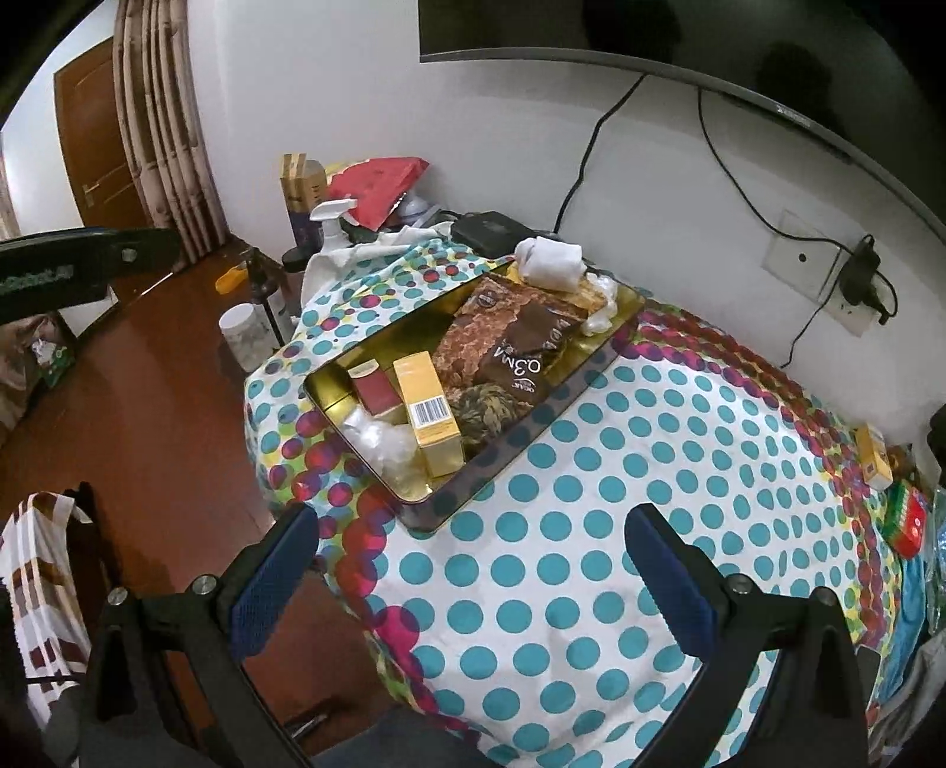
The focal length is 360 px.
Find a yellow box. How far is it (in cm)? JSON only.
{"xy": [428, 412], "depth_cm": 25.5}
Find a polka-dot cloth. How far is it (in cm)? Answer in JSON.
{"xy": [517, 622], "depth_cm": 21.4}
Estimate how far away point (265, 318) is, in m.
0.537
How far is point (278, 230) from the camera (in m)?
1.332
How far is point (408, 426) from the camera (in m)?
0.266
